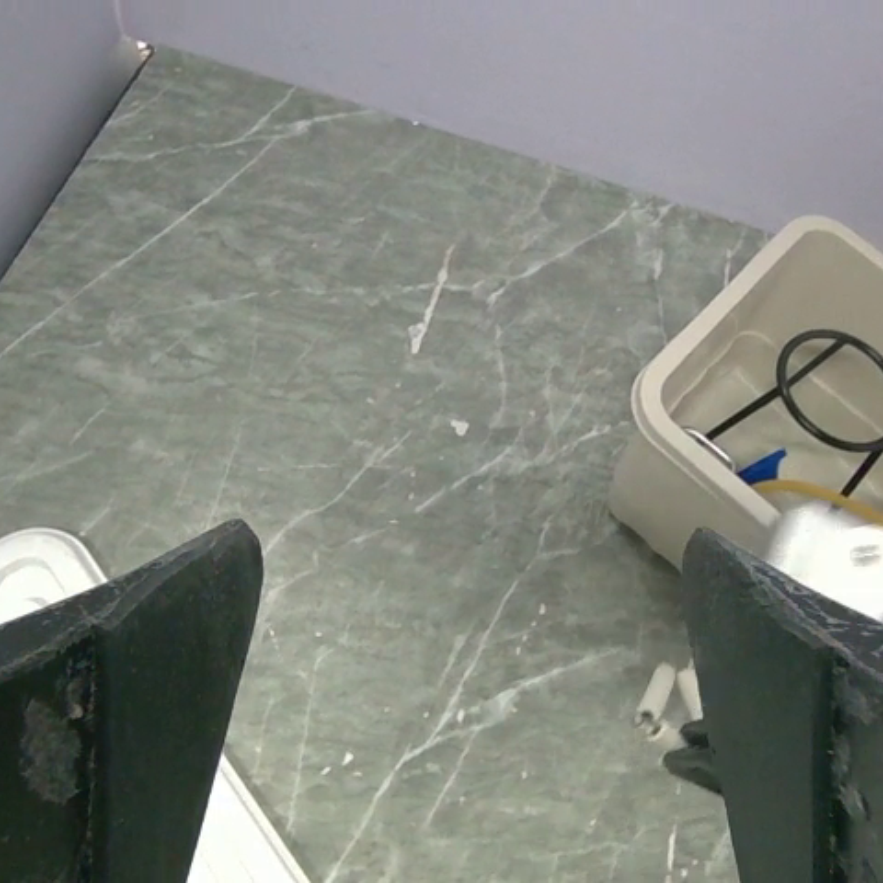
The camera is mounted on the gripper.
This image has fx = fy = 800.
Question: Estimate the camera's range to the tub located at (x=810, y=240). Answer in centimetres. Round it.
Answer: 49

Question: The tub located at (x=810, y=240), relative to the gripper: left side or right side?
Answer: right

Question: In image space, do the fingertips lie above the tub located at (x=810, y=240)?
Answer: no

